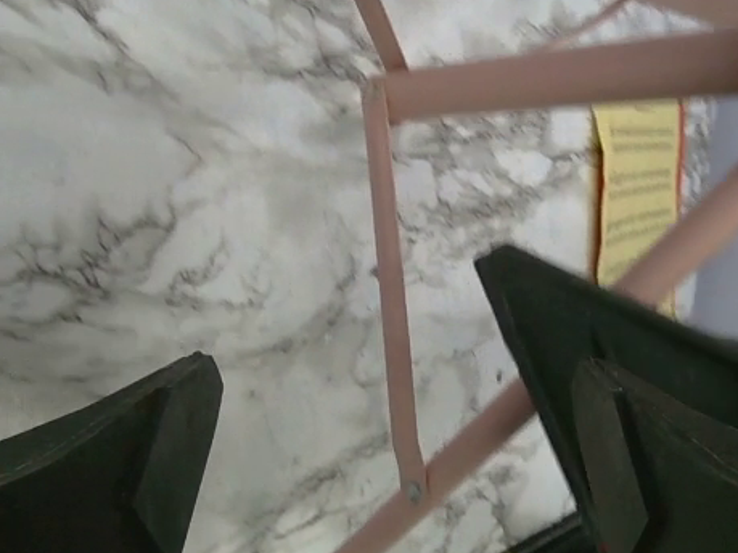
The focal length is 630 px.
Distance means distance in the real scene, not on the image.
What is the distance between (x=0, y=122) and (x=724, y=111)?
815 mm

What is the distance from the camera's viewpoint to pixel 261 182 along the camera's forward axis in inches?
11.17

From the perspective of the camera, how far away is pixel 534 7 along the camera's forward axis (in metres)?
0.430

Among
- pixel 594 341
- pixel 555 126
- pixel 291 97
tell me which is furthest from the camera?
pixel 555 126

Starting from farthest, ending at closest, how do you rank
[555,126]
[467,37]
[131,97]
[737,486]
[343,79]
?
[555,126] > [467,37] > [343,79] > [131,97] > [737,486]

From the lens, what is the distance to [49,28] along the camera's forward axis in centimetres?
21.8

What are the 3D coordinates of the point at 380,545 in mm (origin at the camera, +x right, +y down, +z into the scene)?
(4, 100, 232)

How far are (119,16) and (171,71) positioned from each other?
0.025 metres

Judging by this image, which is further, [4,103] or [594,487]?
[4,103]

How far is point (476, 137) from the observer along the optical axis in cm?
39.6

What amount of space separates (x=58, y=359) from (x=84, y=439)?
0.149 metres

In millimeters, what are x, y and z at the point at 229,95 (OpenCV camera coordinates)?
(-57, -75, 269)

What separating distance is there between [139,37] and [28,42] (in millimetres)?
38

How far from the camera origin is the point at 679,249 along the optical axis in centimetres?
16.7

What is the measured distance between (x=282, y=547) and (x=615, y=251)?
15.80 inches

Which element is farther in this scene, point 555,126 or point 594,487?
point 555,126

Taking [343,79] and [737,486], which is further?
[343,79]

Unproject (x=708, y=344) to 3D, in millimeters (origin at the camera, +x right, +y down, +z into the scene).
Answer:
(88, 18, 156)

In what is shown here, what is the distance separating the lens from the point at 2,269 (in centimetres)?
21.5

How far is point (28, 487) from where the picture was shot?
0.083 m

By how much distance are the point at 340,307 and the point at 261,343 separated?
1.96 inches

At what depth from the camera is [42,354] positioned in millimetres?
226

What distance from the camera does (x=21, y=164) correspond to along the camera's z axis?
0.216 meters
